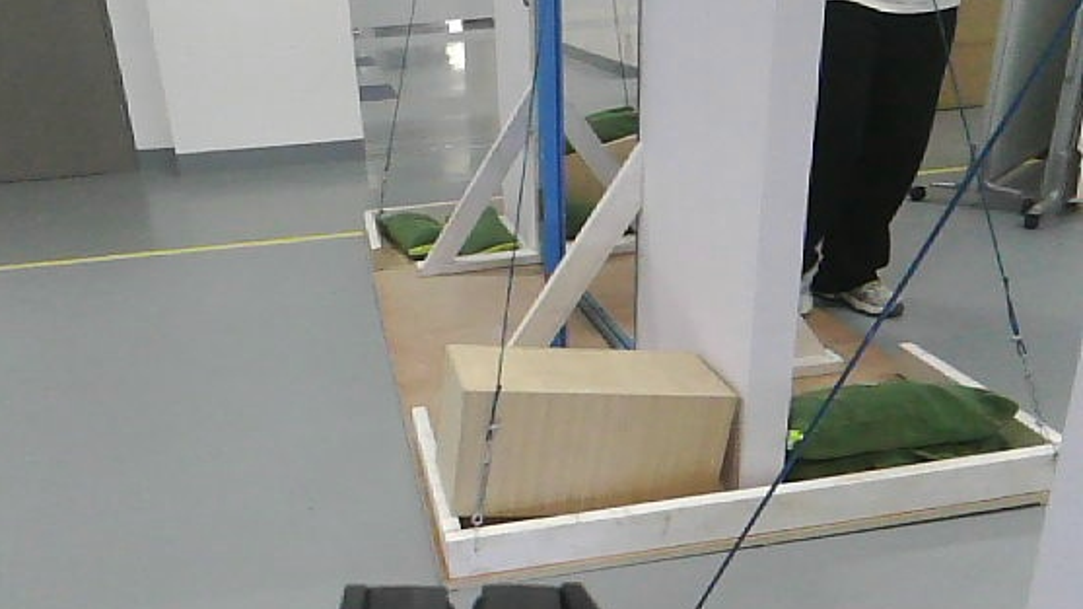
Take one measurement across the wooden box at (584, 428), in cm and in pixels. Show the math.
True size ≈ 28.5 cm
Edge pixels: (581, 510), (587, 351)
Size in the image = sqrt((587 - 581)^2 + (510 - 351)^2) = 159 px
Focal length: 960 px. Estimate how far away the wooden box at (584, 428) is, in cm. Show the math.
Distance = focal length * true size / size in the image = 960 * 28.5 / 159 = 172.1 cm
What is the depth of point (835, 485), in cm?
165.3
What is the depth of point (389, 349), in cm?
256.7
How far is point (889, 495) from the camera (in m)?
1.673
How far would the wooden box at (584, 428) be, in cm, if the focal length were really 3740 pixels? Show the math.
Distance = focal length * true size / size in the image = 3740 * 28.5 / 159 = 670.4 cm
